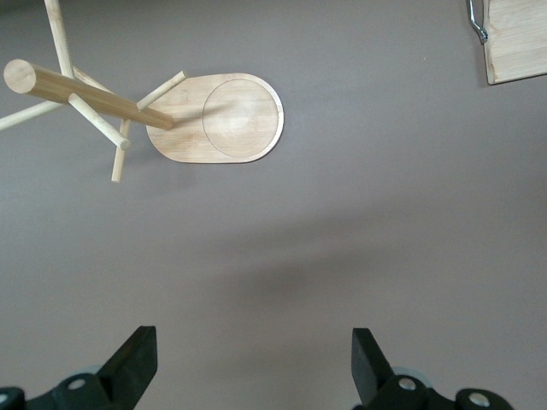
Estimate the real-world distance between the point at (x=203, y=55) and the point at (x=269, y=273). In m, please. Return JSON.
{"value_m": 0.361}
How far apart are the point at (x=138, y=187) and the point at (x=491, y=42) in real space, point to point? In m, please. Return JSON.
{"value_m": 0.577}
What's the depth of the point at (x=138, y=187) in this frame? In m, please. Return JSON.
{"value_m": 0.543}
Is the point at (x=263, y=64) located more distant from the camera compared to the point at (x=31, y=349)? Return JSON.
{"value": false}
